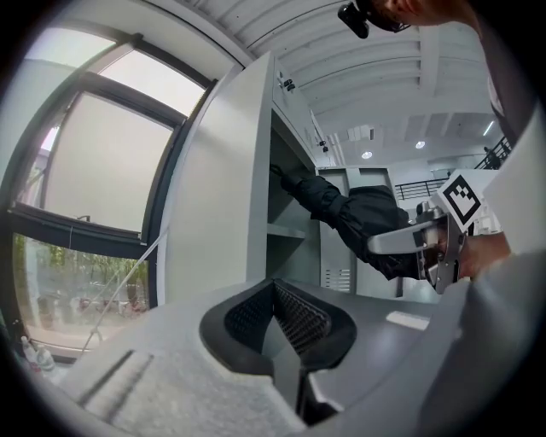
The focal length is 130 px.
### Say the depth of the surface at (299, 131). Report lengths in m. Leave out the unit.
0.317

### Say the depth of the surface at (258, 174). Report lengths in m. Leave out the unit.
0.153

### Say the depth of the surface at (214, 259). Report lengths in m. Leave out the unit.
0.153

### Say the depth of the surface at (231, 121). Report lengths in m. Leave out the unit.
0.227

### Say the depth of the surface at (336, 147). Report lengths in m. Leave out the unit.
4.508

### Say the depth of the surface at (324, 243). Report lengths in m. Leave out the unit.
0.354

